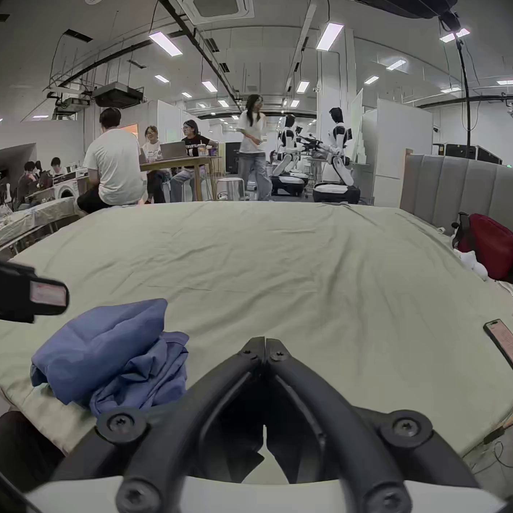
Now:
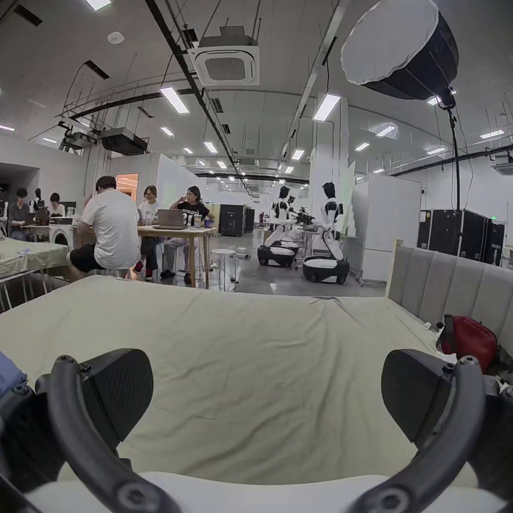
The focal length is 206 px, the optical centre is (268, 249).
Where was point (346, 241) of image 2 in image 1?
[357, 168]
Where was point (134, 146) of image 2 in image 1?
[129, 98]
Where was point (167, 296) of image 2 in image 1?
[171, 208]
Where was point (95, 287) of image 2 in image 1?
[101, 216]
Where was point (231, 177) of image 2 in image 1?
[234, 116]
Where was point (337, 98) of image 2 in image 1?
[340, 26]
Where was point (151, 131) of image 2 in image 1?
[144, 81]
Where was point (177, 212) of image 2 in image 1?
[180, 146]
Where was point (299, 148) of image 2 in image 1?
[304, 80]
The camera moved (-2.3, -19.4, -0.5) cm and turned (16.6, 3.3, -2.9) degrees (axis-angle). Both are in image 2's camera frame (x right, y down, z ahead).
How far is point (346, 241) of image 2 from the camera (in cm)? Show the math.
Match in image 1: (357, 168)
Lens distortion: too large to triangulate
Depth by eye ≈ 369.6 cm
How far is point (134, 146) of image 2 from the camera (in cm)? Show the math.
Match in image 1: (129, 98)
Lens distortion: too large to triangulate
Depth by eye ≈ 539.7 cm
